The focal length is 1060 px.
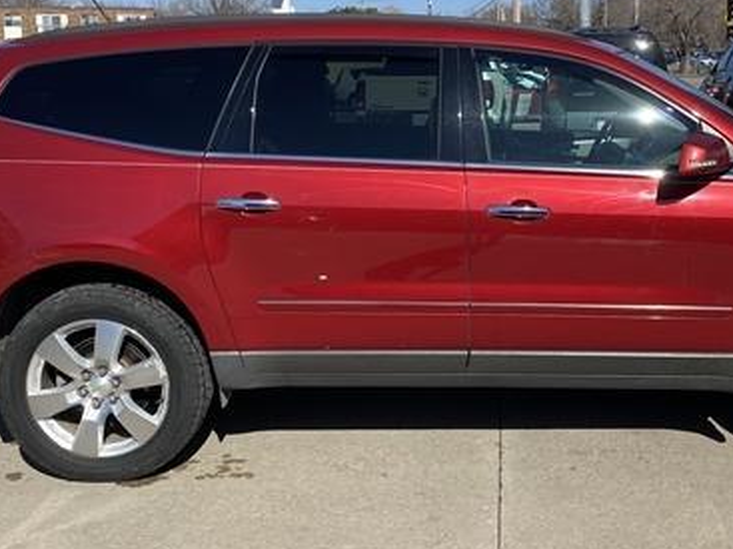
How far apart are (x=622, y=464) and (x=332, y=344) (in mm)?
1268

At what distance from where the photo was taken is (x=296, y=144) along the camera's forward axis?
4.13m

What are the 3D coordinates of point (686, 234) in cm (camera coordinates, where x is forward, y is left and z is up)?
(390, -121, 15)

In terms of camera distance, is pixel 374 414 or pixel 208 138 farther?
pixel 374 414

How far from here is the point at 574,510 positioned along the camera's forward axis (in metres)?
3.89

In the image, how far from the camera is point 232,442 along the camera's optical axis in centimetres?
472

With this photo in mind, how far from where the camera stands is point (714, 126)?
3.95m

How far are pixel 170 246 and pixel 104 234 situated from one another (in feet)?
0.82

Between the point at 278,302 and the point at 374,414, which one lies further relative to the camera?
the point at 374,414

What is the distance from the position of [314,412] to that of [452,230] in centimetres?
144

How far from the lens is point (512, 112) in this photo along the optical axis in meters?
4.10

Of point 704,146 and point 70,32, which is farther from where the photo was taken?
point 70,32

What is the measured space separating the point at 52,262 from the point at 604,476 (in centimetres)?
230

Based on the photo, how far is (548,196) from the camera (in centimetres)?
393

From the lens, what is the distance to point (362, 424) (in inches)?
191

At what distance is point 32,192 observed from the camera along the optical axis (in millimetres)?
4205

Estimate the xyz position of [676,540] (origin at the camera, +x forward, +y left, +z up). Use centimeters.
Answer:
(364, -107, -92)

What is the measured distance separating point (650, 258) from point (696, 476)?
91cm

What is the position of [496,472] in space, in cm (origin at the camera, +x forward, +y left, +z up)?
(425, -52, -79)

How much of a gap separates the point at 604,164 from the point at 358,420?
1708 millimetres

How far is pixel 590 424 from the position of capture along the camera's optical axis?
471 cm
